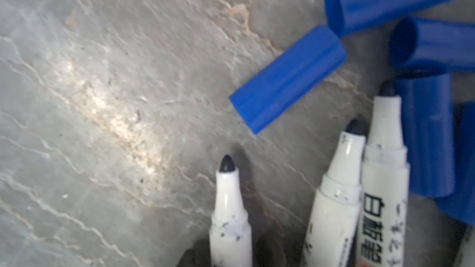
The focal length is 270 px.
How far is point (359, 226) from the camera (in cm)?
8.9
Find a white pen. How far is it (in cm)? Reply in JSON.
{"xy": [230, 227], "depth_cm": 8.2}
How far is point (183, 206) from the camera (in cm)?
9.4
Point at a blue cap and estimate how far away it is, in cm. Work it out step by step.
Position in the image: (315, 55)
Endpoints: (241, 117), (338, 37)
Apparent size = √((338 - 241)² + (117 - 37)²) = 126 px
Actual size ≈ 3.4 cm
Depth = focal length × actual size / apparent size = 270 × 3.4 / 126 = 7.3 cm
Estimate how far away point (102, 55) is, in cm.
8.7
